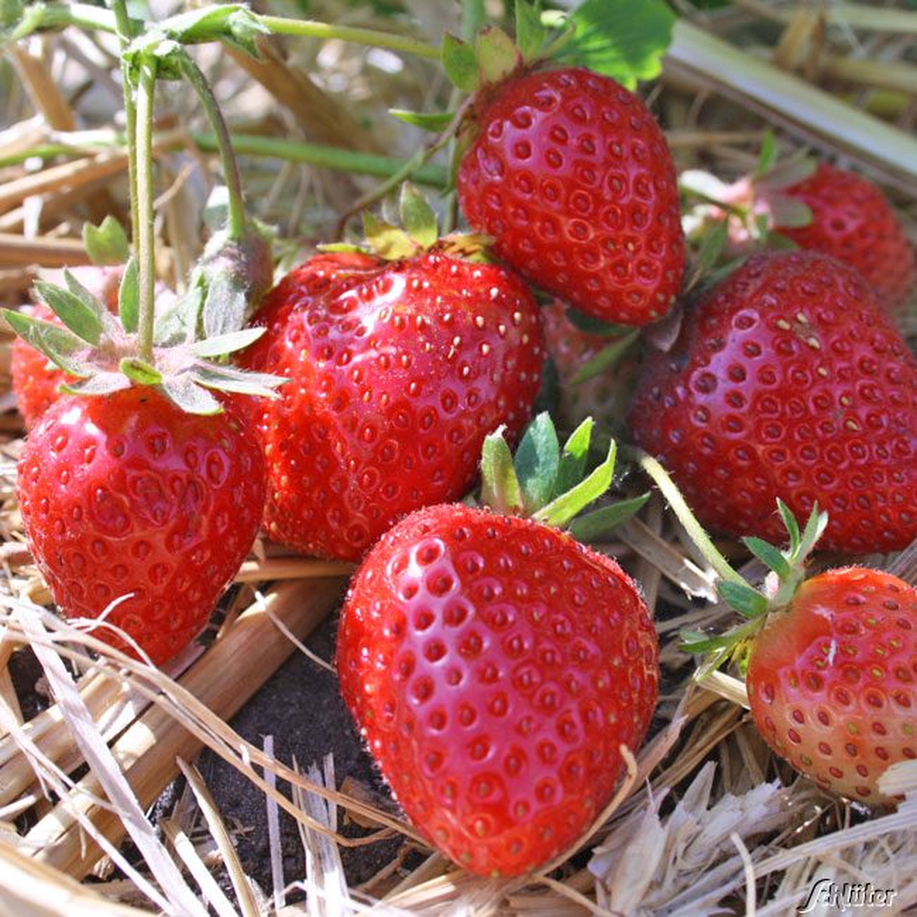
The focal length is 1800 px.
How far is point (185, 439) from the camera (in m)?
0.193
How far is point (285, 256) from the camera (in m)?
0.241
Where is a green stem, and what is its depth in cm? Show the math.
Position in the image: (146, 205)
Opposite edges: (146, 58), (146, 360)
Span in pixels = 360 - 58 = 302 px
True span ~ 3.4 cm
Distance from the camera = focal length * true span / span in pixels = 1800 * 3.4 / 302 = 20.3 cm
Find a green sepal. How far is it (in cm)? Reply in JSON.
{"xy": [237, 380], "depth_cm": 19.6}
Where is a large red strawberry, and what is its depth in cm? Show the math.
Position in the image: (498, 675)
Opposite edges: (490, 442), (524, 869)
Span in pixels = sqrt((524 - 490)**2 + (869 - 442)**2) = 428 px
True span ~ 4.3 cm
Distance from the camera = focal length * true span / span in pixels = 1800 * 4.3 / 428 = 18.1 cm
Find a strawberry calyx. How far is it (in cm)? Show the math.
Position in the image: (553, 480)
Opposite edges: (481, 453), (636, 511)
Span in pixels = sqrt((636 - 481)**2 + (511 - 453)**2) = 165 px
True span ~ 1.8 cm
Distance from the camera = focal length * true span / span in pixels = 1800 * 1.8 / 165 = 19.6 cm
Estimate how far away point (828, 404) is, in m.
0.212
